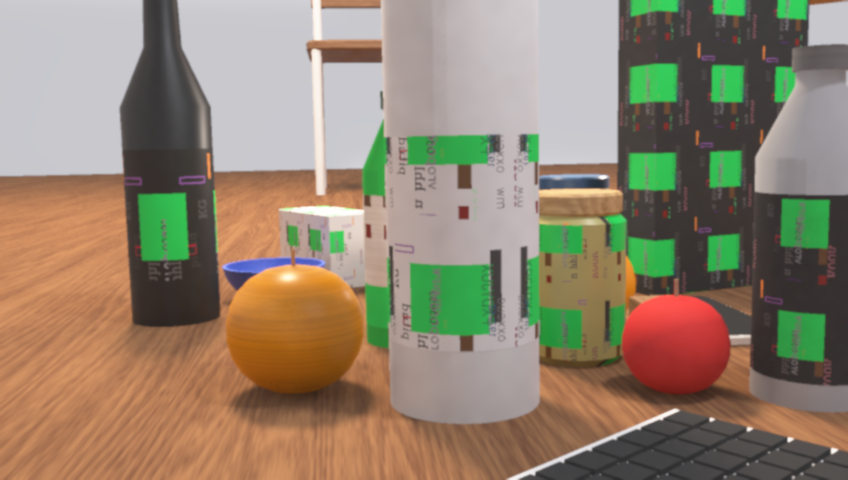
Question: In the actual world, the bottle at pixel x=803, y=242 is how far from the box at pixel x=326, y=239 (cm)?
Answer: 51.6 centimeters or so.

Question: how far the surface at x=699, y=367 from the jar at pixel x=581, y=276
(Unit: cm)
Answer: Around 10.4 centimeters, point to point.

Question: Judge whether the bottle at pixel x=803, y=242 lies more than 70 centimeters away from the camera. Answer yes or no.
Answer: No

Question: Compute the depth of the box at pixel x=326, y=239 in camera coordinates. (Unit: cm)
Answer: 86.8 centimeters.

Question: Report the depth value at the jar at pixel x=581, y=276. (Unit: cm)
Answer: Around 54.7 centimeters.

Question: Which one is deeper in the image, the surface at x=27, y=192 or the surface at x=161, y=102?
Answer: The surface at x=27, y=192 is the more distant one.

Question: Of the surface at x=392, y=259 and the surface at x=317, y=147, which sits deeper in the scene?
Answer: The surface at x=317, y=147.

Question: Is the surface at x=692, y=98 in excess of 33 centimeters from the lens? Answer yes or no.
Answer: Yes

